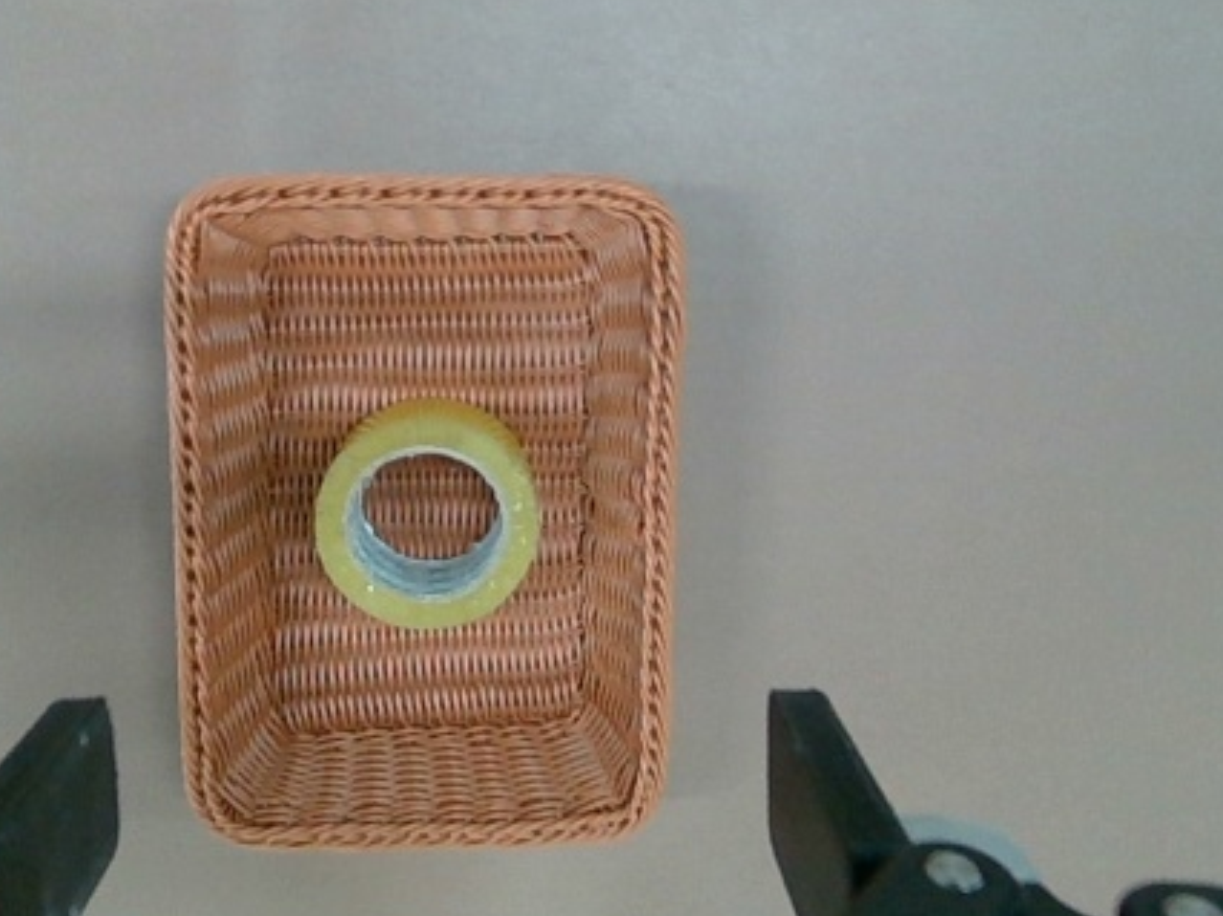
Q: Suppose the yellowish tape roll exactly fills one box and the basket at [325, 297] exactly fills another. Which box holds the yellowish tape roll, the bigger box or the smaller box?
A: the smaller box
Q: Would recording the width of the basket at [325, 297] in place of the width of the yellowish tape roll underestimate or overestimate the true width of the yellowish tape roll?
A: overestimate
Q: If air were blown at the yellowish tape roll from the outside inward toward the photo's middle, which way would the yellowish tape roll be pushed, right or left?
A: right
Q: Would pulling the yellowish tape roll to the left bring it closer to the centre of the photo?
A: no
